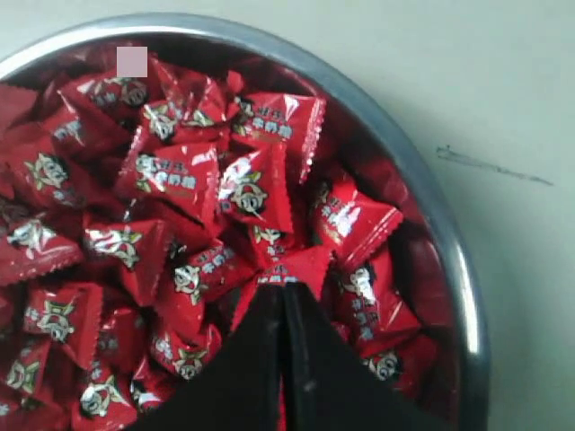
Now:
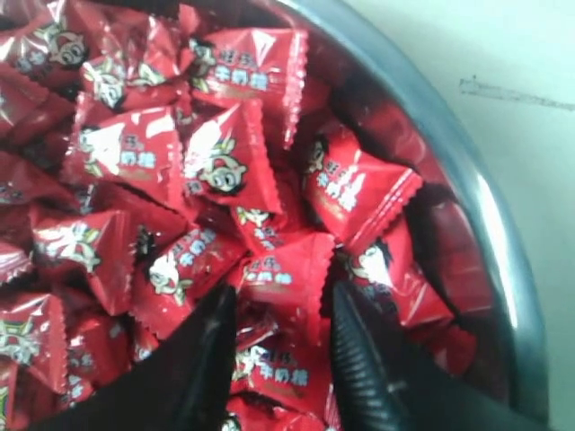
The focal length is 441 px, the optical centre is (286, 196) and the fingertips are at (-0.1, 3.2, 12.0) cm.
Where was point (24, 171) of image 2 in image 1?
[89, 182]
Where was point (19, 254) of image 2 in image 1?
[73, 247]
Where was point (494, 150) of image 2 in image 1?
[459, 203]
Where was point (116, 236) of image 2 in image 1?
[154, 240]
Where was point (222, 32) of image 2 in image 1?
[260, 94]
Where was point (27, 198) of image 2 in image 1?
[85, 204]
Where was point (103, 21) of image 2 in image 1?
[173, 76]
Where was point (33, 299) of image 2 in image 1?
[77, 286]
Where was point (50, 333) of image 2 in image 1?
[87, 316]
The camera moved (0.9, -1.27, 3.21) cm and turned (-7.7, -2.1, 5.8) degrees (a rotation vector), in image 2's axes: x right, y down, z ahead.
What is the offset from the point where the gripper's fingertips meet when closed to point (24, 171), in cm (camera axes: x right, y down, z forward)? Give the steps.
Match in image 1: (89, 182)
Lens distortion: small
Corrected for the turn = (89, 182) rotated by (7.7, 2.1, -5.8) degrees = (103, 142)
Parallax in x = 103 - 24 = 79 px
Pixels from centre = 103 - 286 = -183 px
Depth = (focal length · move right - pixels from centre · move ahead) / parallax = (441 · 0.9 - (-183) · 3.21) / 79 = (396.9 - (-587.43)) / 79 = 984.33 / 79 = 12.5 cm
Right of the camera = (x - centre x) · depth / focal length = (24 - 286) · 12.5 / 441 = -7.4 cm
Down from the camera = (y - centre y) · depth / focal length = (171 - 196) · 12.5 / 441 = -0.7 cm
Offset = (right, down, depth) - fingertips = (-7.4, -0.7, 12.5) - (-0.1, 3.2, 12.0) = (-7.3, -3.9, 0.5) cm
Between the fingers? no
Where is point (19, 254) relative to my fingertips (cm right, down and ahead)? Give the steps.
Match in image 1: (73, 247)
Lens distortion: small
Corrected for the turn = (73, 247) rotated by (7.7, 2.1, -5.8) degrees = (98, 207)
Parallax in x = 98 - 19 = 79 px
Pixels from centre = 98 - 286 = -188 px
Depth = (focal length · move right - pixels from centre · move ahead) / parallax = (441 · 0.9 - (-188) · 3.21) / 79 = (396.9 - (-603.48)) / 79 = 1000.38 / 79 = 12.7 cm
Right of the camera = (x - centre x) · depth / focal length = (19 - 286) · 12.7 / 441 = -7.7 cm
Down from the camera = (y - centre y) · depth / focal length = (254 - 196) · 12.7 / 441 = 1.7 cm
Offset = (right, down, depth) - fingertips = (-7.7, 1.7, 12.7) - (-0.1, 3.2, 12.0) = (-7.6, -1.5, 0.7) cm
Between the fingers? no
